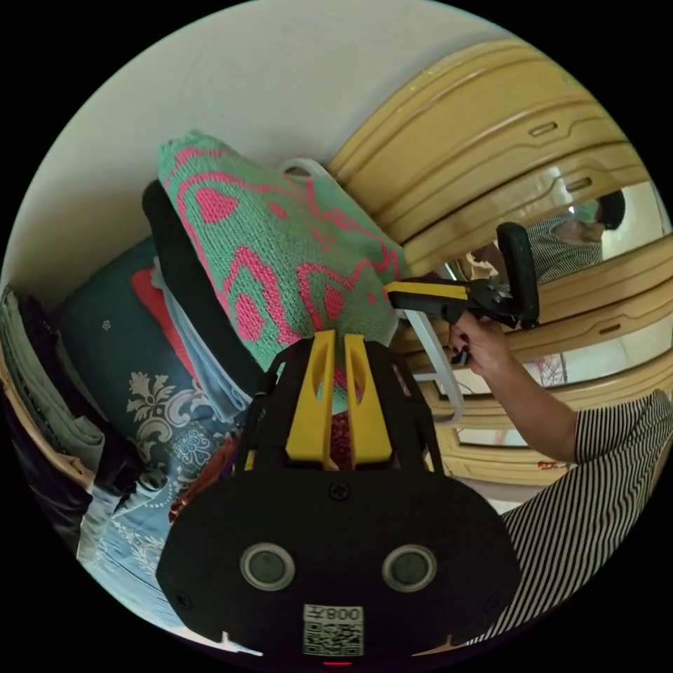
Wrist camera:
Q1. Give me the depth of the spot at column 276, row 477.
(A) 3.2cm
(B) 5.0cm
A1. B

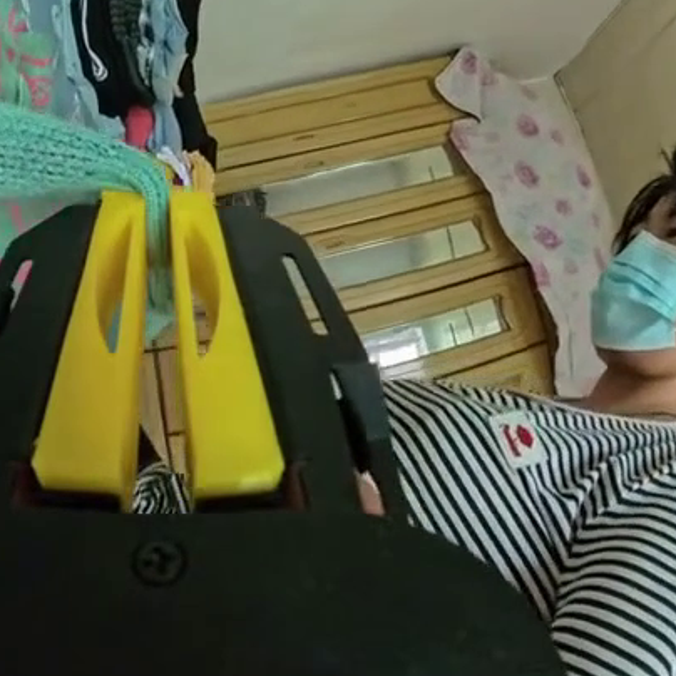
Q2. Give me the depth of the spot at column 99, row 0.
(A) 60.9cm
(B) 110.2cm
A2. B

